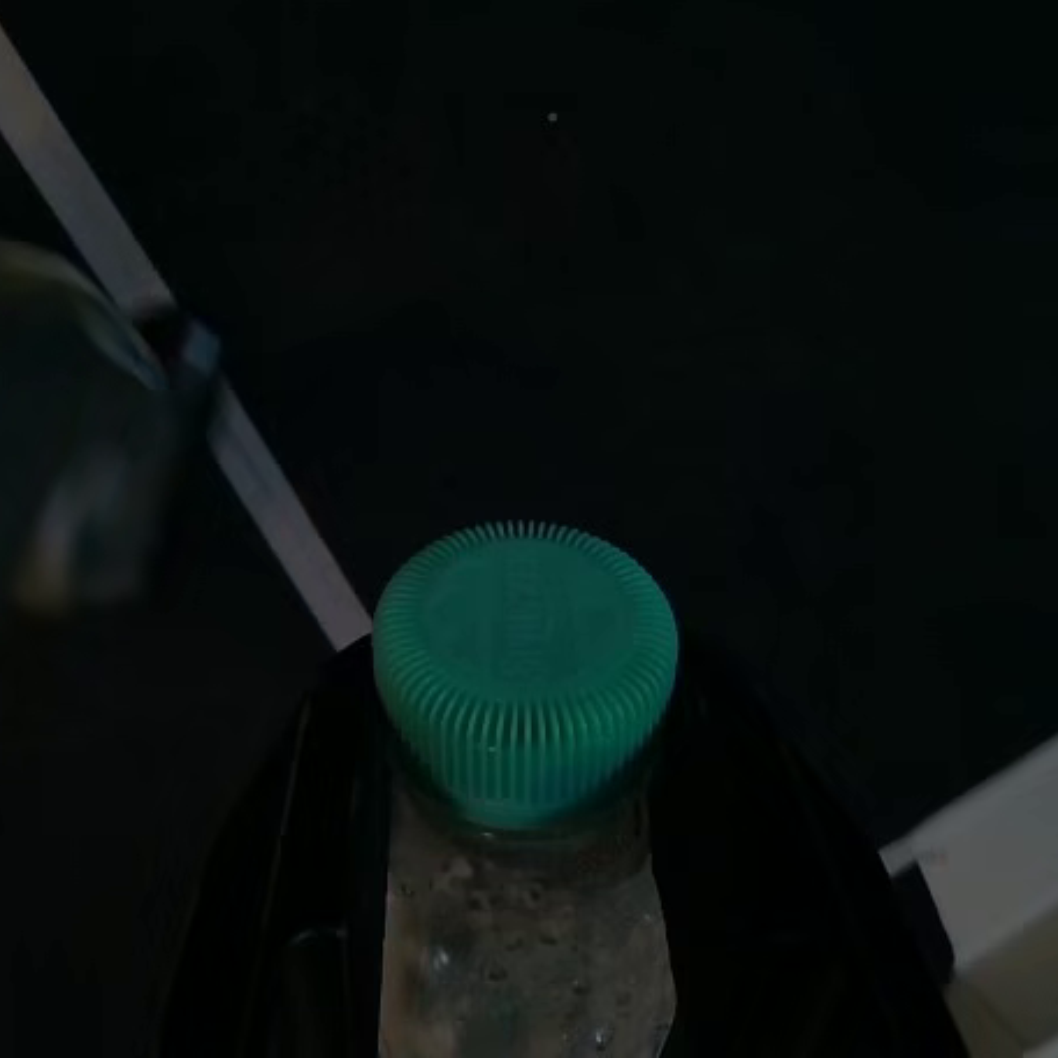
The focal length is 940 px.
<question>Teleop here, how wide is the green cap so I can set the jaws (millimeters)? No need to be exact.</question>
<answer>27mm</answer>
